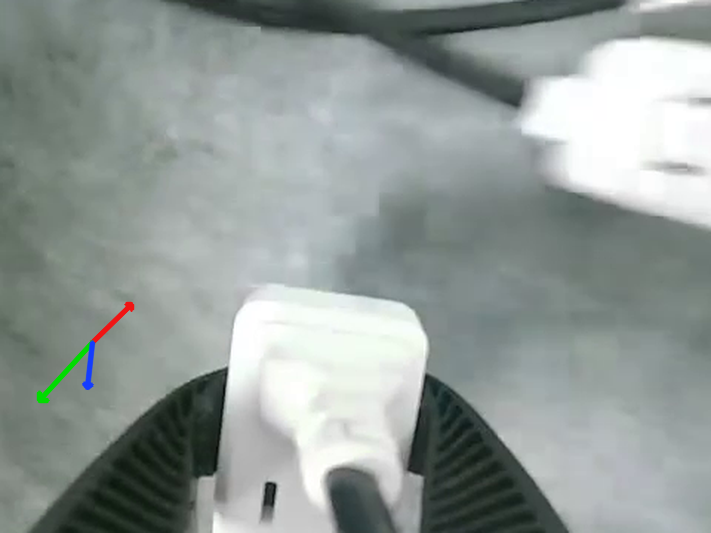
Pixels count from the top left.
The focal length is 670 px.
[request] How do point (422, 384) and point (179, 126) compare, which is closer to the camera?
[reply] point (422, 384)
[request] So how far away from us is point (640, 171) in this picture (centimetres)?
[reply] 13.3 centimetres
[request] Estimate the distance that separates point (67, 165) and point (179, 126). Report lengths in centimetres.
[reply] 2.8 centimetres
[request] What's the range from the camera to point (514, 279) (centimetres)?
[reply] 15.5 centimetres
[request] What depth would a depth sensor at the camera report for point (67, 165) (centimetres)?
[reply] 15.2 centimetres
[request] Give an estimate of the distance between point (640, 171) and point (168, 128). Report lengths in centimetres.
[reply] 9.9 centimetres
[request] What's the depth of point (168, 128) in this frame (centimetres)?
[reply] 14.9 centimetres
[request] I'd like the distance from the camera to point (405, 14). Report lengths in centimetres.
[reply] 14.2 centimetres
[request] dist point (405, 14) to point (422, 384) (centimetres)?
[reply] 7.6 centimetres
